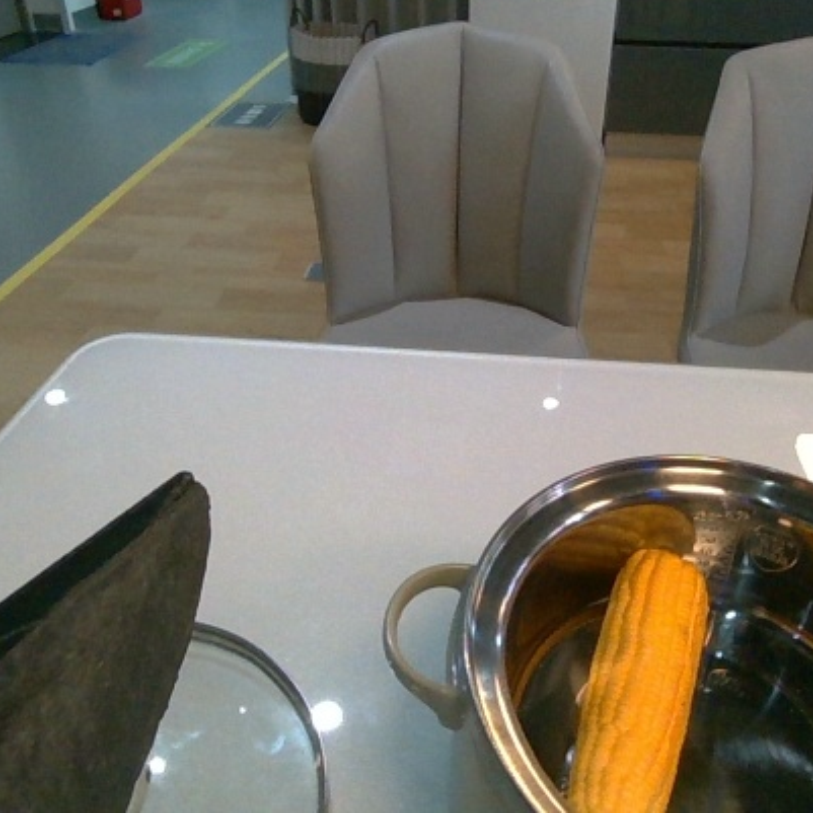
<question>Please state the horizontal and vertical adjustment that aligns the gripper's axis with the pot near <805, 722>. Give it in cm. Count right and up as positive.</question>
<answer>(16.6, -30.6)</answer>
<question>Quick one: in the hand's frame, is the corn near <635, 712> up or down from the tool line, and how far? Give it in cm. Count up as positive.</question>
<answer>-23.9</answer>
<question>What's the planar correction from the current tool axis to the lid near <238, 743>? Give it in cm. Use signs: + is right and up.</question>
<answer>(-13.3, -34.7)</answer>
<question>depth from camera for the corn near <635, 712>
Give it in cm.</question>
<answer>34.0</answer>
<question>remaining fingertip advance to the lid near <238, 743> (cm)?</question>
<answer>19.5</answer>
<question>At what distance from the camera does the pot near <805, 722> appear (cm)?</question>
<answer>40.9</answer>
